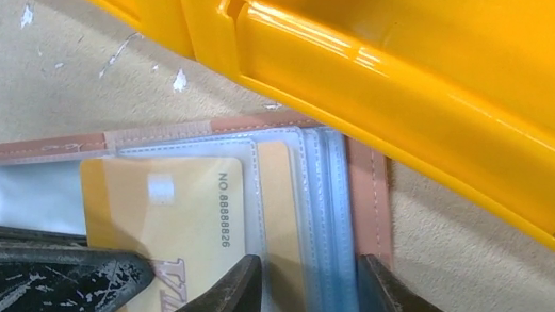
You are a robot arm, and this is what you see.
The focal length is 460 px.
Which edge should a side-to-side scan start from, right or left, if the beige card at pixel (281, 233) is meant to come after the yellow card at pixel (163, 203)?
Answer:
left
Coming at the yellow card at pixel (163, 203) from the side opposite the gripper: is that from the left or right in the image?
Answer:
left
